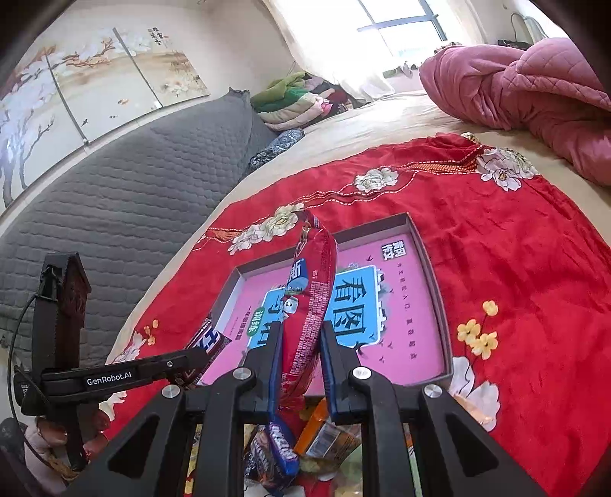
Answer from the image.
Depth check: which is nearer the camera, the blue-ended bar at (280, 443) or the black bar at (208, 340)? I'd say the blue-ended bar.
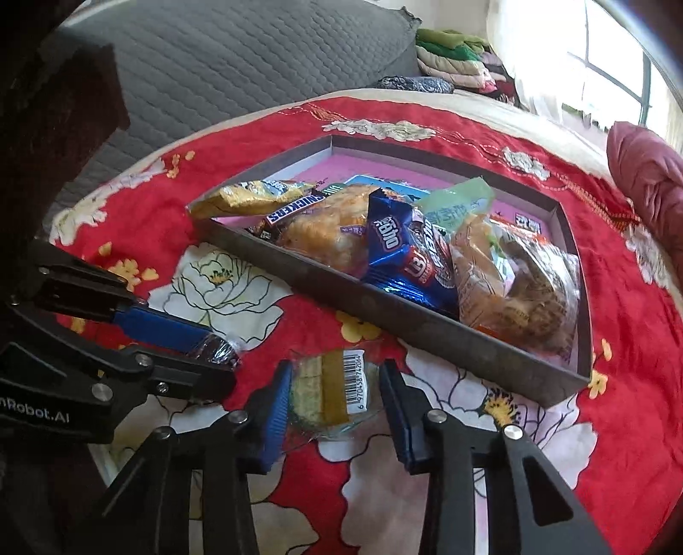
Depth check: which is nearer the camera, point (291, 166) or the barcode at (355, 382)? I'd say the barcode at (355, 382).
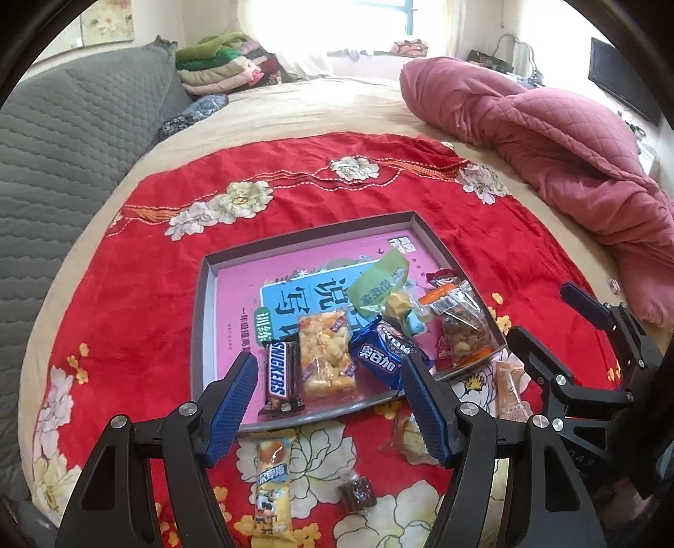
Depth check: which is nearer the camera, the red floral cloth at (139, 261) or point (301, 110)? I'd say the red floral cloth at (139, 261).
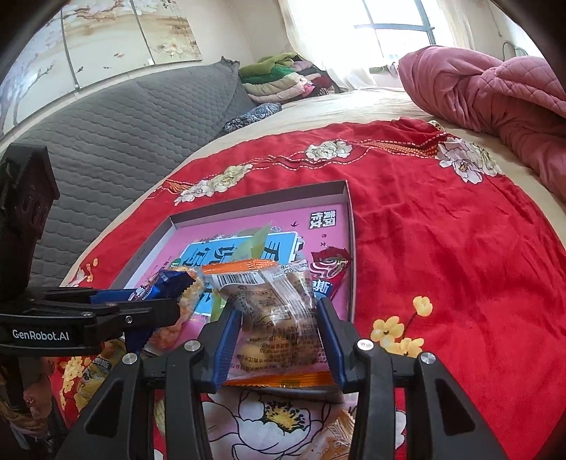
Depth check: which is nearer the camera, point (182, 125) or the red snack stick at (329, 271)? I'd say the red snack stick at (329, 271).
